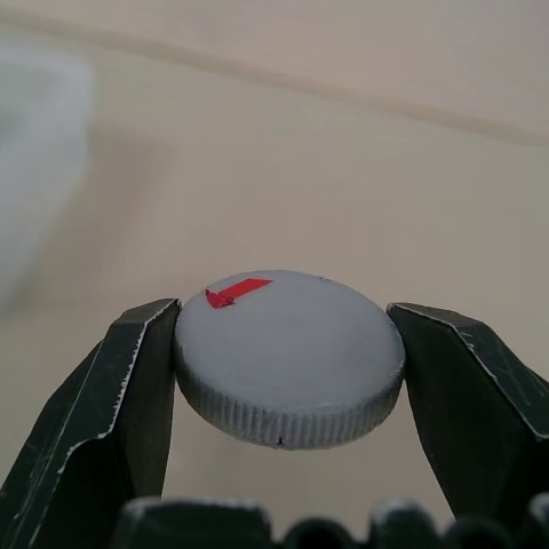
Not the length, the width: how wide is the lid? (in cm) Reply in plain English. Something like 4.4 centimeters.
